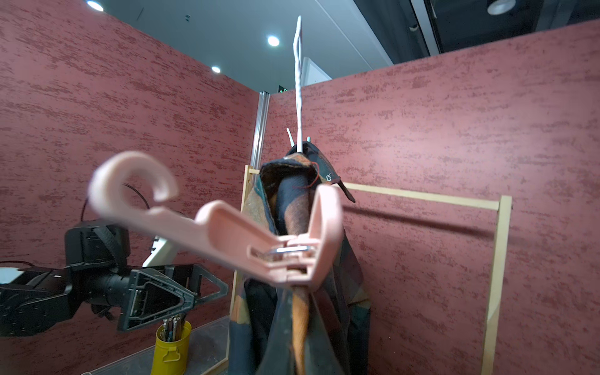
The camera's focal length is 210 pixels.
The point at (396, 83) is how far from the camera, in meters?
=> 0.592 m
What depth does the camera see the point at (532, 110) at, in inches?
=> 16.4 in
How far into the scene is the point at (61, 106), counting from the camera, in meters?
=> 0.531 m
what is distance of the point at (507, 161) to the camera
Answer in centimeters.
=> 43.5 cm
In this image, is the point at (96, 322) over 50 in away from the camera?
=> no
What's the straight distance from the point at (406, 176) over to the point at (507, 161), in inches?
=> 7.5 in
